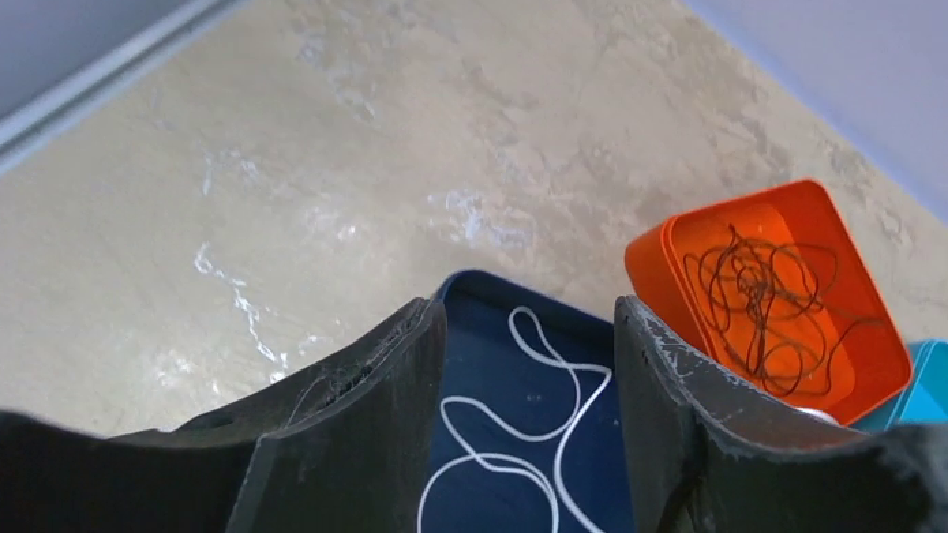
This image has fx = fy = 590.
Along the tool axis, the orange tray at pixel (789, 216) sits beyond the tool tip by 27.8 centimetres.
The sideways correction needed to align the end effector with the orange tray at pixel (789, 216) is 22.0 centimetres right.
In the left-right direction, the blue tray at pixel (479, 499) is displaced from the claw by 4.0 centimetres left.
For the fingertips to be even with the blue tray at pixel (479, 499), the arm must advance 2.9 centimetres.
